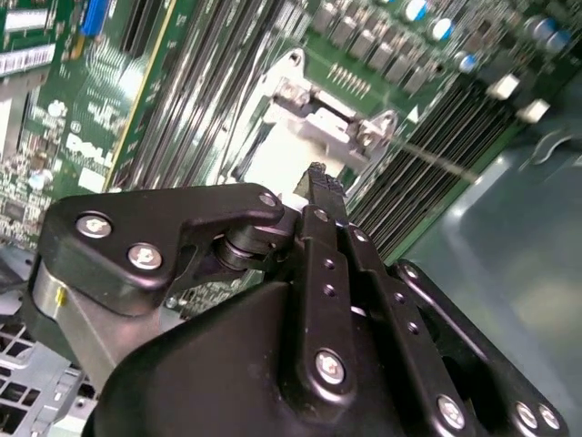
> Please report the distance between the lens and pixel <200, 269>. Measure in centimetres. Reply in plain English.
Along the camera's viewing axis, pixel <200, 269> is 10.3 centimetres out.
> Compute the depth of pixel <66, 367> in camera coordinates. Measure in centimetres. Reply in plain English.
The estimated depth of pixel <66, 367> from the camera is 25.3 centimetres.
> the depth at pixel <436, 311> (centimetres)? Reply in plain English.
The estimated depth of pixel <436, 311> from the camera is 10.5 centimetres.
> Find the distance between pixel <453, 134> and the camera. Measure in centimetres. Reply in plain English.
Pixel <453, 134> sits 18.6 centimetres from the camera.
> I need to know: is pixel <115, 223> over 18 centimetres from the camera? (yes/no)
No.
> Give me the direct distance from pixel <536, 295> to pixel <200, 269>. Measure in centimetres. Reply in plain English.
A straight line from pixel <536, 295> to pixel <200, 269> would be 13.2 centimetres long.
